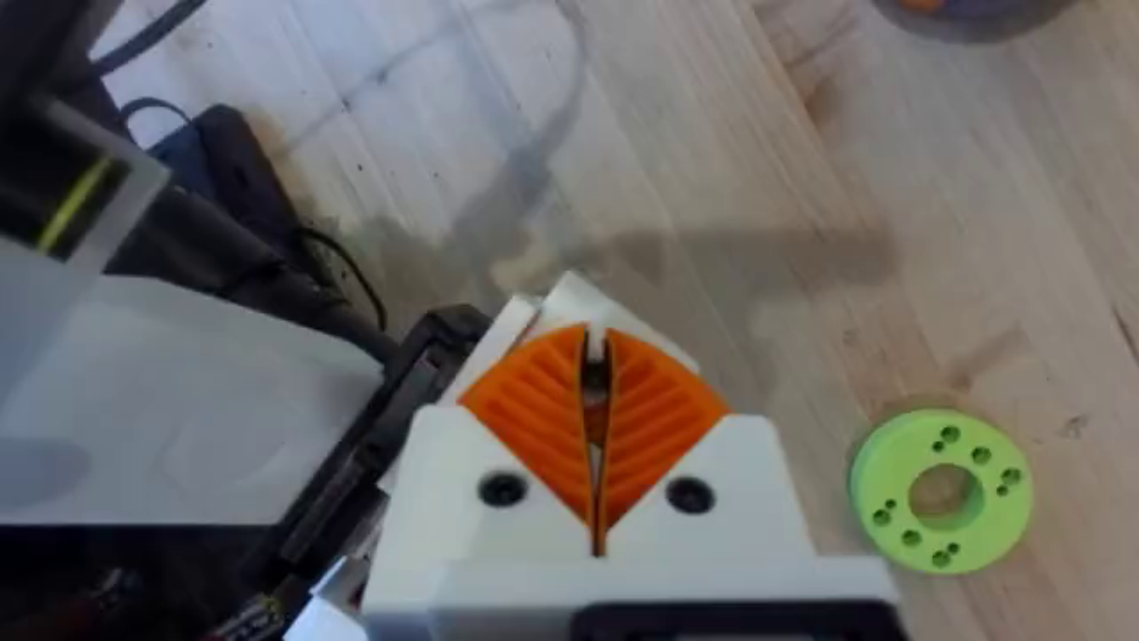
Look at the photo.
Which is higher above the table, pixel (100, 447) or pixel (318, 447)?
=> Pixel (100, 447).
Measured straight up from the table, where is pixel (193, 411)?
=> Roughly 9.6 inches.
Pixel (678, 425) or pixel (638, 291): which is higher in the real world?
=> Pixel (678, 425).
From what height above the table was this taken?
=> Roughly 14.8 inches.
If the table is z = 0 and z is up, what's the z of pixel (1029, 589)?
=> Roughly 0.0 inches.
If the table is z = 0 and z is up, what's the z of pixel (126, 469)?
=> Roughly 9.9 inches.
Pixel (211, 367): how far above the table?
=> Roughly 9.6 inches.
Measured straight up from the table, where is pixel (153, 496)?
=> Roughly 9.7 inches.
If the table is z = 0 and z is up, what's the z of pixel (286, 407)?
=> Roughly 8.8 inches.
